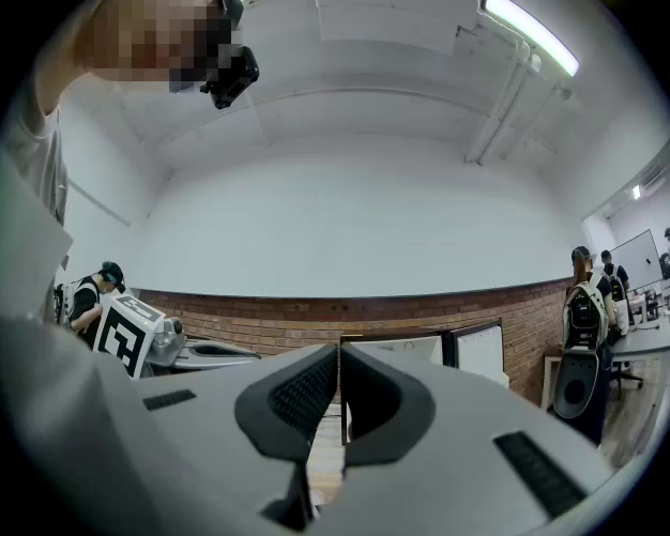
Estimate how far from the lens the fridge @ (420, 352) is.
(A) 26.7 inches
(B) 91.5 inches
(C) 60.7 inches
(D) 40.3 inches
A
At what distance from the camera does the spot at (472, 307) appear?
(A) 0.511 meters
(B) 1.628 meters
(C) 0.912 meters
C
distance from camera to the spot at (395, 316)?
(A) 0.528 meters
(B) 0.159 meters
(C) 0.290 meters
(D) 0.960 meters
D
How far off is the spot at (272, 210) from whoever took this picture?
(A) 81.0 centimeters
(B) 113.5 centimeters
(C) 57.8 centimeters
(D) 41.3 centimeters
B
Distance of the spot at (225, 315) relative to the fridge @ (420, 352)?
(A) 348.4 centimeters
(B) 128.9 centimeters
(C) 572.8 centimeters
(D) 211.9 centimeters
B
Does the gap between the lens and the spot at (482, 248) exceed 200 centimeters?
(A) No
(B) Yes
A
